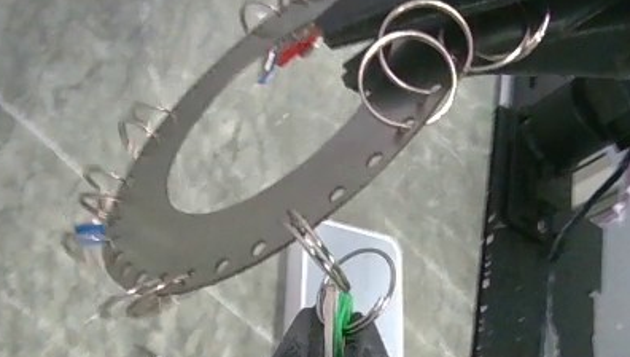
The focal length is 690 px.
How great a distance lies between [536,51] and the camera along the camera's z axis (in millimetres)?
166

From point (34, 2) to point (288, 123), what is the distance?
16.6 centimetres

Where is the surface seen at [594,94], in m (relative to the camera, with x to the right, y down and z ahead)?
(0.212, -0.063, 0.512)

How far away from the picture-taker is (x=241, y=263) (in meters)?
0.160

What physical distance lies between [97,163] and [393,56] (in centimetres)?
26.0

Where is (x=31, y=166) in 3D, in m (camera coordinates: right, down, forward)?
(-0.149, -0.005, 0.378)

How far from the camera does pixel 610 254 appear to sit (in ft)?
1.907

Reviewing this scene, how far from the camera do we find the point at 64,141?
393 mm

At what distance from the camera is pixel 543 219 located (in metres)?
0.545

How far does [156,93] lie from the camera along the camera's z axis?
434 millimetres

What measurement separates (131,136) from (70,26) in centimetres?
7.7

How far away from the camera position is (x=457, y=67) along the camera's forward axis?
0.554ft

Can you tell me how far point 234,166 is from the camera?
43.8 centimetres

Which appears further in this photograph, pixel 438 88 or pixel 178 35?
pixel 178 35

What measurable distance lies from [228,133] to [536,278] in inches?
10.39

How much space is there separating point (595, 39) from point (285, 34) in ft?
0.308

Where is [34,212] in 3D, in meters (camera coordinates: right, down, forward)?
(-0.144, 0.019, 0.367)

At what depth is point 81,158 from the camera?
1.289 ft

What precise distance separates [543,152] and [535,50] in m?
0.424
